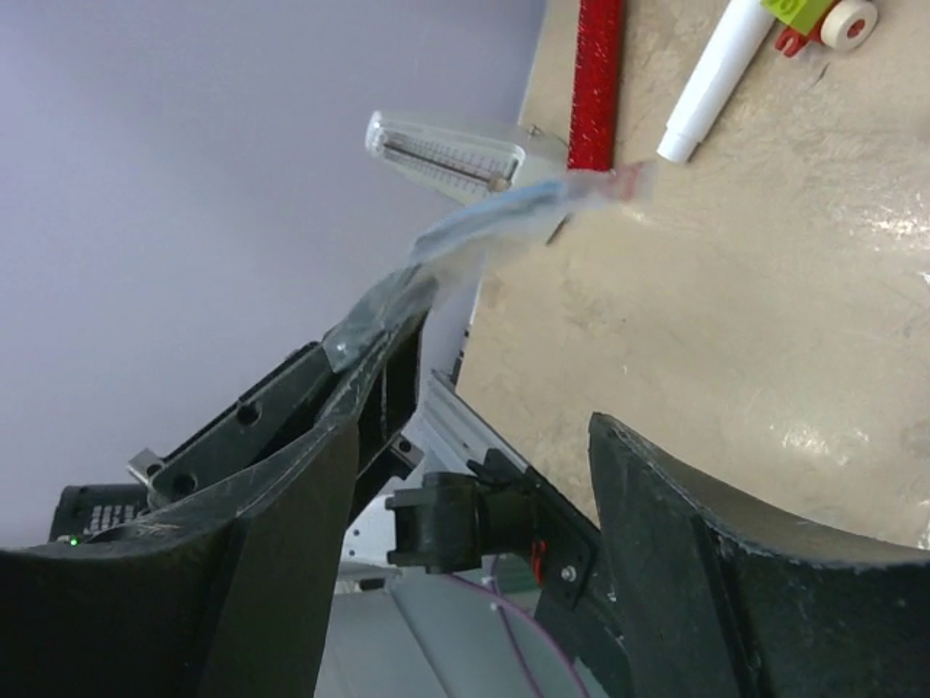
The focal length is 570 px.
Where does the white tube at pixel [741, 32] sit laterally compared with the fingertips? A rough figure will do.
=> 18 centimetres right
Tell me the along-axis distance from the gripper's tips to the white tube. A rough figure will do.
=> 33 centimetres
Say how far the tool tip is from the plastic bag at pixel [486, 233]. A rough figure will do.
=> 8 centimetres
